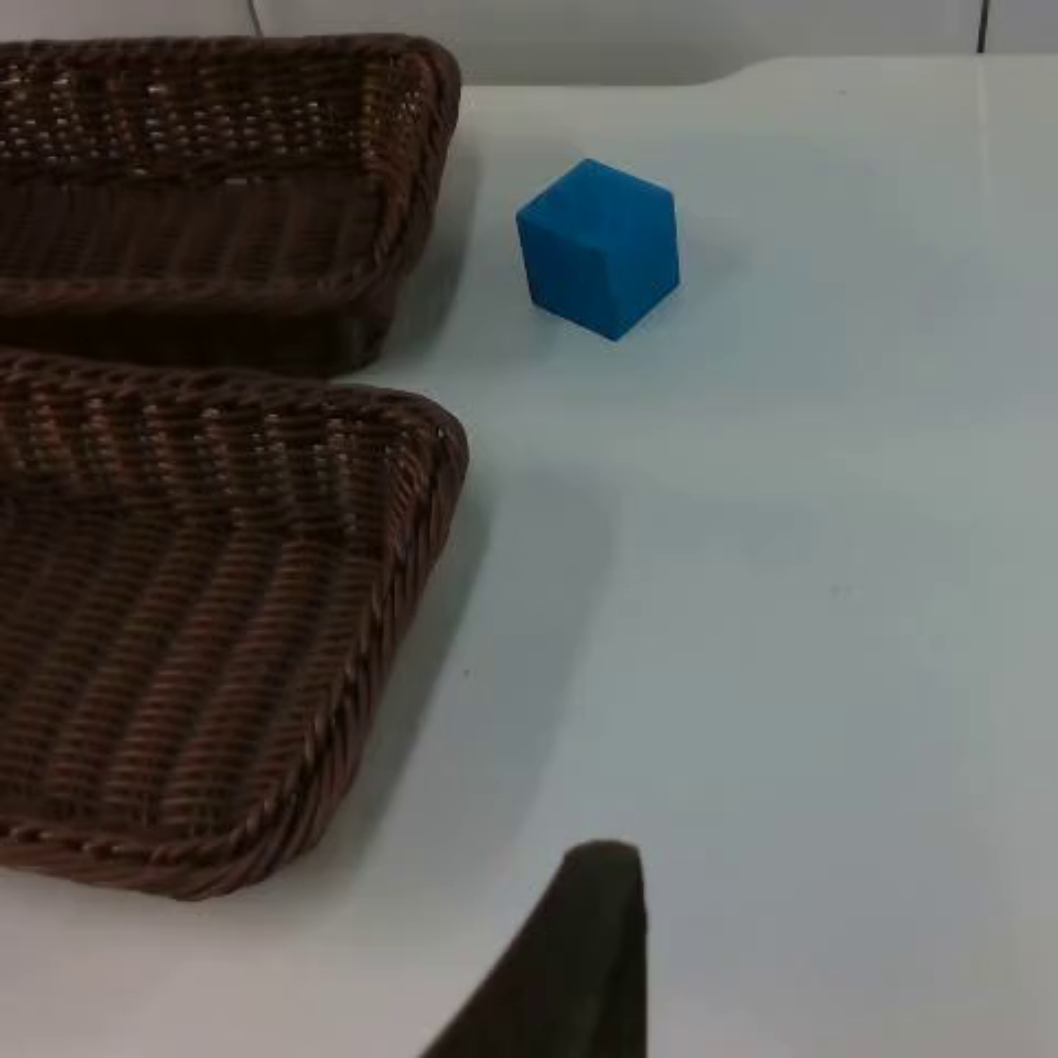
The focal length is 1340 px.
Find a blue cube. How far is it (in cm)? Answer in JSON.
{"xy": [600, 232], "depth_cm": 55.7}
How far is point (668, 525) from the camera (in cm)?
51.5
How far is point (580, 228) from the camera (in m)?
0.560
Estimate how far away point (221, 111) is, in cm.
64.1
